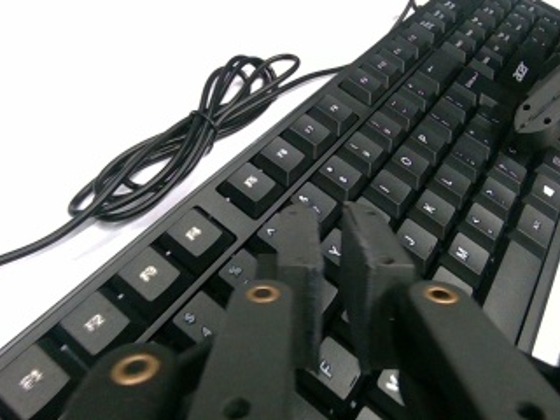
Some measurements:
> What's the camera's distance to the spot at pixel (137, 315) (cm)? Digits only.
11.3
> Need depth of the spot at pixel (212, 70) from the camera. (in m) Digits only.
0.206
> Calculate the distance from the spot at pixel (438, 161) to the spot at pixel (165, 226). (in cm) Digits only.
12.1
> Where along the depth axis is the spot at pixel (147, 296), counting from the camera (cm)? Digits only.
11.3
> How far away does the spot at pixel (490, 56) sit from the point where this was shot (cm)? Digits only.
22.1
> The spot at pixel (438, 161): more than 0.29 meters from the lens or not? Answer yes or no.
no
